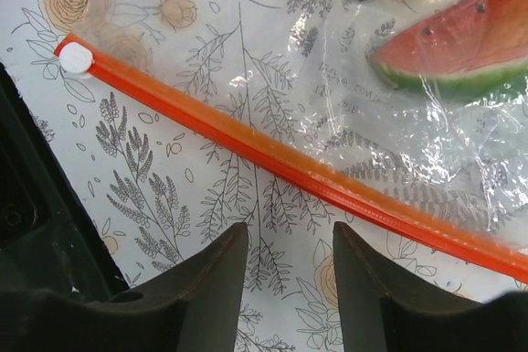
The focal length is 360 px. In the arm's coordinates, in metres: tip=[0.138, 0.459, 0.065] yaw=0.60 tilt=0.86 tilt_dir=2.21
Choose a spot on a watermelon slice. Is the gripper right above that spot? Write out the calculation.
Watermelon slice: at (484, 39)
Spot straight below the gripper: (294, 219)
Offset right in the picture ≈ 0.100 m
Offset up in the picture ≈ 0.095 m
Picture right, in the arm's axes = (cos(yaw), sin(yaw)) = (cos(0.60), sin(0.60)) = (0.825, 0.565)
Picture up, in the arm's axes = (-sin(yaw), cos(yaw)) = (-0.565, 0.825)
Move = offset right * picture right + offset up * picture up = 0.100 * (0.825, 0.565) + 0.095 * (-0.565, 0.825) = (0.029, 0.135) m
New position = tip + move = (0.138, 0.459) + (0.029, 0.135) = (0.167, 0.594) m
Length of the move = sqrt(0.029^2 + 0.135^2) = 0.138 m
Lined up (within 0.02 m)? 0.138 >= 0.02, so no
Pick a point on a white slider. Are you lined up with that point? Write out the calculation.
White slider: at (75, 58)
Spot straight below the gripper: (294, 219)
Offset right in the picture ≈ -0.114 m
Offset up in the picture ≈ 0.084 m
Picture right, in the arm's axes = (cos(yaw), sin(yaw)) = (cos(0.60), sin(0.60)) = (0.825, 0.565)
Picture up, in the arm's axes = (-sin(yaw), cos(yaw)) = (-0.565, 0.825)
Move = offset right * picture right + offset up * picture up = -0.114 * (0.825, 0.565) + 0.084 * (-0.565, 0.825) = (-0.142, 0.005) m
New position = tip + move = (0.138, 0.459) + (-0.142, 0.005) = (-0.004, 0.464) m
Length of the move = sqrt((-0.142)^2 + 0.005^2) = 0.142 m
Lined up (within 0.02 m)? 0.142 >= 0.02, so no
